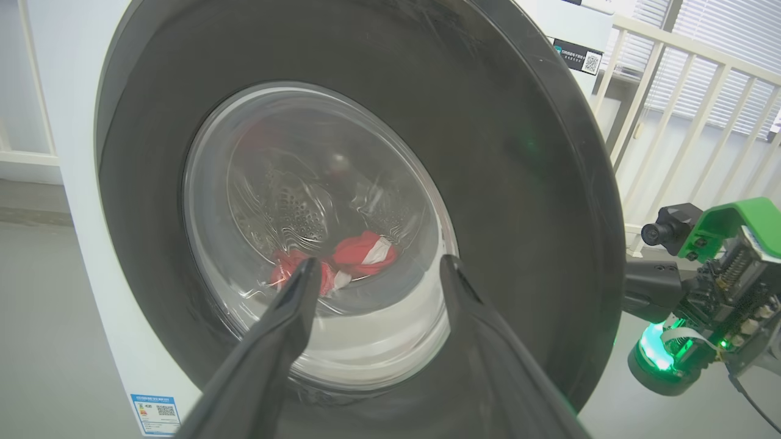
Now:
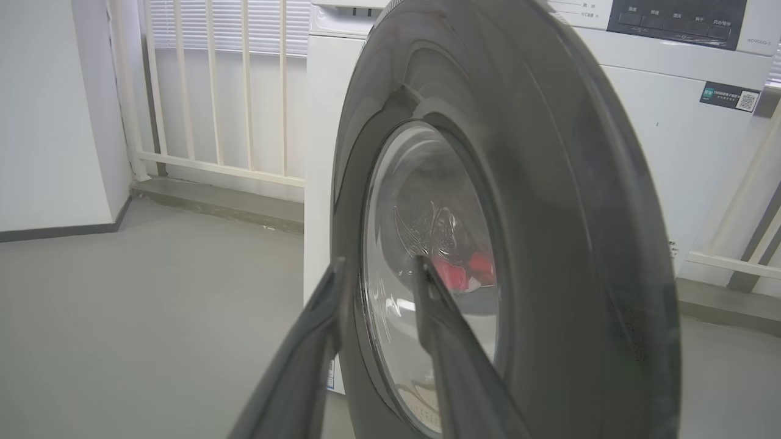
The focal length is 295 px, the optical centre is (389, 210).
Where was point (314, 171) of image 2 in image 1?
[74, 149]
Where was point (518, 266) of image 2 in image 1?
moved
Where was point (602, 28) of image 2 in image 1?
out of view
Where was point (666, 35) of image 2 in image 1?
out of view
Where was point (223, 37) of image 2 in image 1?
out of view
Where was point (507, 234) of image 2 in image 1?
moved
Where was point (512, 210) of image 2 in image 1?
moved
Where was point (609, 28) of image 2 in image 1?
out of view
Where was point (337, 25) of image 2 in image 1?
out of view
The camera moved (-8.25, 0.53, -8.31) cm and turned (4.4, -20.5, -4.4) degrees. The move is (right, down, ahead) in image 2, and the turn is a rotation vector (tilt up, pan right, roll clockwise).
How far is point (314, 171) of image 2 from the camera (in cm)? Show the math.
Match in image 1: (74, 149)
Lens distortion: too large to triangulate
Estimated depth ≈ 47.5 cm
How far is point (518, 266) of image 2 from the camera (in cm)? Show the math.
Match in image 1: it moved, so can't triangulate
Estimated depth ≈ 10.0 cm
